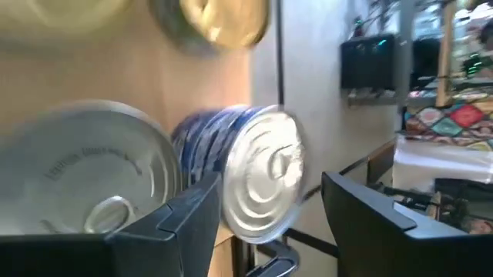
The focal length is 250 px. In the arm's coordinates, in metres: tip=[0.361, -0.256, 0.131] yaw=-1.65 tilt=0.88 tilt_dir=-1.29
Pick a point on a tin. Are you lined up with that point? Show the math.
Tin: at (250, 147)
Spot straight below the gripper: (200, 165)
Gap right in the image: about 0.018 m
Gap up in the image: about 0.011 m
Image right, in the arm's axes = (cos(yaw), sin(yaw)) = (cos(-1.65), sin(-1.65)) = (-0.079, -0.997)
Image up, in the arm's axes = (-sin(yaw), cos(yaw)) = (0.997, -0.079)
Move = gap right * image right + gap up * image up = 0.018 * (-0.079, -0.997) + 0.011 * (0.997, -0.079) = (0.010, -0.019) m
Target = tip + move = (0.361, -0.256) + (0.010, -0.019) = (0.371, -0.275) m
Length of the move = sqrt(0.010^2 + (-0.019)^2) = 0.021 m
Lined up (within 0.02 m)? 0.021 >= 0.02, so no
